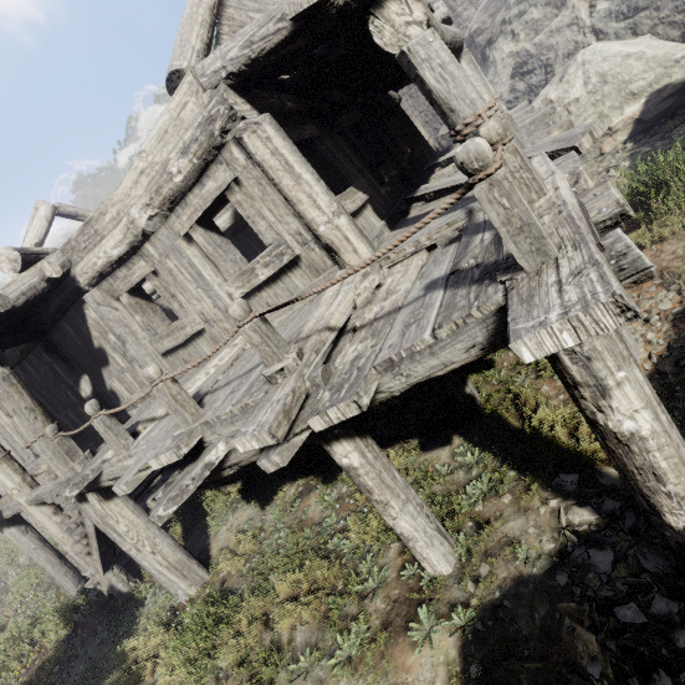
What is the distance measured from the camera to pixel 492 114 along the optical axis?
3953 mm

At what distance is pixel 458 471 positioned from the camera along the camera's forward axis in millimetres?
5060

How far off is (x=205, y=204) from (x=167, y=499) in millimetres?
3724

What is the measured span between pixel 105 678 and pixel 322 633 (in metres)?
4.53

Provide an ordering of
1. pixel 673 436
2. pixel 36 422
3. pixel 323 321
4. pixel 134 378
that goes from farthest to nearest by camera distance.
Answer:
pixel 134 378
pixel 36 422
pixel 323 321
pixel 673 436

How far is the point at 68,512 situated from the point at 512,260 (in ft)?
24.6

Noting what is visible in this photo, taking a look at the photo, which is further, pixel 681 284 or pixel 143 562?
pixel 143 562

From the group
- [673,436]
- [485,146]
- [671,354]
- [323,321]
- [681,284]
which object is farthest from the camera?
[681,284]

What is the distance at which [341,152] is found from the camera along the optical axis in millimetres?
6879

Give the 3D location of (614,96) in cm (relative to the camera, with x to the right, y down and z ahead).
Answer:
(644, -584, 942)

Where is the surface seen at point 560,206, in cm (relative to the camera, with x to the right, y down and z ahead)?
(146, -91, 268)

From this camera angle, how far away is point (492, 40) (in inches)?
545

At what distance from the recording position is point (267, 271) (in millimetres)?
5586

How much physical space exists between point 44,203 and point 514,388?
1440 centimetres

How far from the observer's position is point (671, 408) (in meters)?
3.91

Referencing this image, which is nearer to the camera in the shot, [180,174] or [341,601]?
[341,601]

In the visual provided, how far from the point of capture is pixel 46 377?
925 centimetres

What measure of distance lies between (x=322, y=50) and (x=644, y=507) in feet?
20.1

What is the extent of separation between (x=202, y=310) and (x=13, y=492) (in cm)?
500

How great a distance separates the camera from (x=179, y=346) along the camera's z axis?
723 centimetres

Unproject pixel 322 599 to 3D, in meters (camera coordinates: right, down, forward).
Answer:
(-0.23, 3.01, 4.69)

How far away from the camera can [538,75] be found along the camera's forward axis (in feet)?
40.6

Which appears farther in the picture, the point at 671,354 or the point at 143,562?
the point at 143,562
